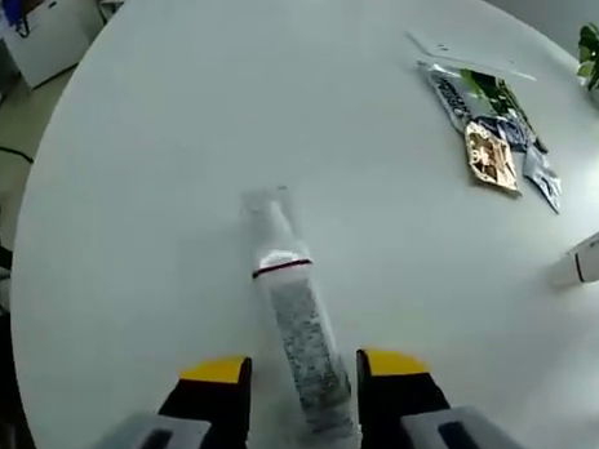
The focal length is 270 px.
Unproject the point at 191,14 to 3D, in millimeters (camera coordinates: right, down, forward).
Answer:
(-152, -293, 274)

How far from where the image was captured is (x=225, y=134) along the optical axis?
7.10 inches

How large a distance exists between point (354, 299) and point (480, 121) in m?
0.211

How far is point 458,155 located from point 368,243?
0.117m

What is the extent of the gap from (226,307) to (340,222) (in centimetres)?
8.0

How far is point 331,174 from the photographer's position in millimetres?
172

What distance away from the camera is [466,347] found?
13.0cm

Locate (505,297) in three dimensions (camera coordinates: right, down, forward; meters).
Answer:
(0.142, 0.050, 0.144)

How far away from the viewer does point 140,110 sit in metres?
0.190

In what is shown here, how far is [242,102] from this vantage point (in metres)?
0.195

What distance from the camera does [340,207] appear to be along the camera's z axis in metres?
0.162

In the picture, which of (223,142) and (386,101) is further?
(386,101)

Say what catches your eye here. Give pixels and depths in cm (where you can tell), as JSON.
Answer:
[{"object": "clear bottle", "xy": [297, 336]}, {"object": "white desk", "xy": [145, 176], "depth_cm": 16.4}]

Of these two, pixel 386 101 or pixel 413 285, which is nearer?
pixel 413 285

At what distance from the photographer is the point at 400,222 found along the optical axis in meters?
0.161

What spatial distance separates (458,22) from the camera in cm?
34.8

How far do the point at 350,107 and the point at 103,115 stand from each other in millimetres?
221

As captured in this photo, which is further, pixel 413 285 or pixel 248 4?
pixel 248 4
